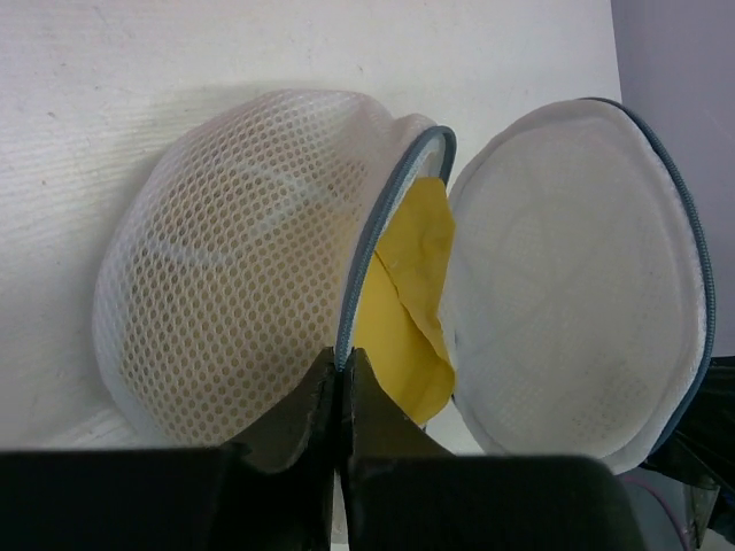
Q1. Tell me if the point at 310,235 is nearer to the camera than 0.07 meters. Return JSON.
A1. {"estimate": false}

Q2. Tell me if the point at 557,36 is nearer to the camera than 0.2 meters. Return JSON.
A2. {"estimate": false}

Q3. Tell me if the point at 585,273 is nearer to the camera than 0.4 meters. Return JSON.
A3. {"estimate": true}

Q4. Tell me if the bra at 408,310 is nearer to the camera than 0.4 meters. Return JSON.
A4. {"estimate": true}

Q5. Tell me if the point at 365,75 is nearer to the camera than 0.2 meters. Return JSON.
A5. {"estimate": false}

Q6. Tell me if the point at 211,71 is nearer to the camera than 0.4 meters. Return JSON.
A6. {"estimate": true}

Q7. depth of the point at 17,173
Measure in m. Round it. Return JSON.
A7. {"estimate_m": 0.17}

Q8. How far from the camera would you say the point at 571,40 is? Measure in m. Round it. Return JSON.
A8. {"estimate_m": 0.48}

